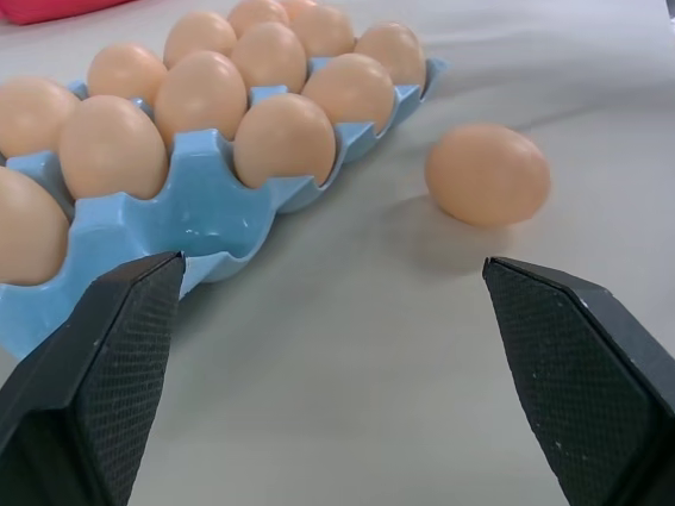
- What's the z-distance of the egg at (486,173) from the camera? (Unit: centimeters)
- about 16.6 cm
- Planning a pinch grasp: is the egg at (486,173) narrower than the 2 cm finger gap?
- no
